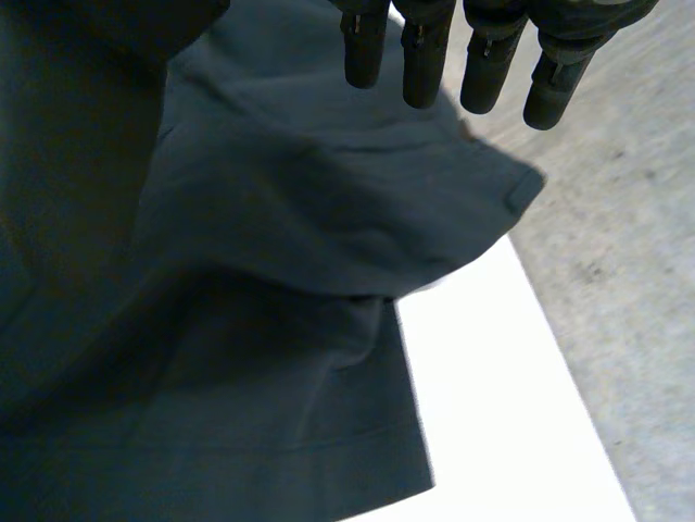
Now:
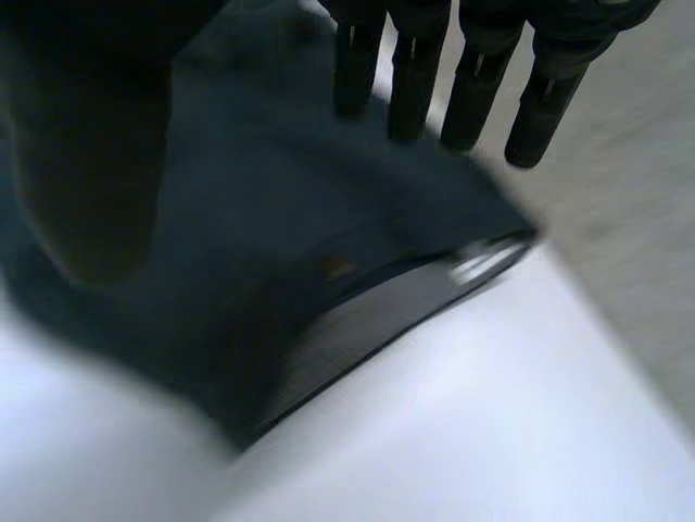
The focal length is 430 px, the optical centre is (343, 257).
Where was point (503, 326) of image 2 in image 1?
[469, 379]
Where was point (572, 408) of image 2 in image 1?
[530, 492]
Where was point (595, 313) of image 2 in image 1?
[565, 365]
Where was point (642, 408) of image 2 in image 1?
[598, 486]
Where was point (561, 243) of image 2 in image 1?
[546, 278]
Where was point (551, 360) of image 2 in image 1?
[515, 426]
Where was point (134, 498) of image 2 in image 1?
out of view
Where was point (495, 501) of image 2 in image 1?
out of view
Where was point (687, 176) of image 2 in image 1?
out of view
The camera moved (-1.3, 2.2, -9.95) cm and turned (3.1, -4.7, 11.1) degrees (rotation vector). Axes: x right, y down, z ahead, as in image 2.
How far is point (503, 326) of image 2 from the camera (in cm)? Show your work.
Match in image 1: (469, 379)
Lens distortion: small
Without the rotation = (469, 379) rotated by (-3.1, 4.7, -11.1) degrees = (535, 377)
Shift in y = 377 - 326 = 51 px
Pixels from centre = 377 - 257 = 120 px
Depth = (focal length * move down - pixels from centre * move ahead) / shift = (430 * 2.2 - 120 * (-9.95)) / 51 = (946 - (-1194)) / 51 = 2140 / 51 = 42.0 cm
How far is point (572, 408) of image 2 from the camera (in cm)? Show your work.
Match in image 1: (530, 492)
Lens distortion: small
Without the rotation = (530, 492) rotated by (-3.1, 4.7, -11.1) degrees = (628, 487)
Shift in y = 487 - 408 = 79 px
Pixels from centre = 487 - 257 = 230 px
Depth = (focal length * move down - pixels from centre * move ahead) / shift = (430 * 2.2 - 230 * (-9.95)) / 79 = (946 - (-2288.5)) / 79 = 3234.5 / 79 = 40.9 cm
